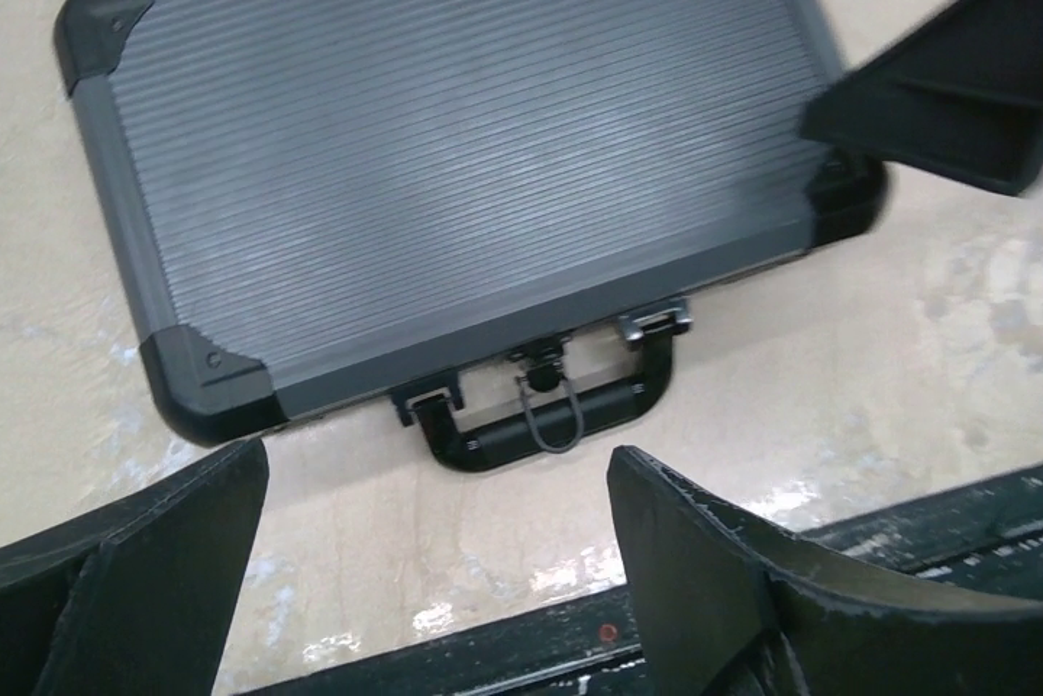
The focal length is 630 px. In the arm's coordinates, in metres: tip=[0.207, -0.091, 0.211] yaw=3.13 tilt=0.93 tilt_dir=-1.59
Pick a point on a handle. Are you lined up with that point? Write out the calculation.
Handle: at (541, 421)
Where the gripper would land if lowered vertically: (445, 427)
Offset right in the picture ~ 0.052 m
Offset up in the picture ~ 0.004 m
Picture right, in the arm's axes = (cos(yaw), sin(yaw)) = (cos(3.13), sin(3.13)) = (-1.000, 0.012)
Picture up, in the arm's axes = (-sin(yaw), cos(yaw)) = (-0.012, -1.000)
Move = offset right * picture right + offset up * picture up = 0.052 * (-1.000, 0.012) + 0.004 * (-0.012, -1.000) = (-0.052, -0.003) m
Goal = tip + move = (0.207, -0.091) + (-0.052, -0.003) = (0.155, -0.094) m
Length of the move = sqrt((-0.052)**2 + (-0.003)**2) = 0.052 m
Lined up (within 0.02 m)? 0.052 >= 0.02, so no
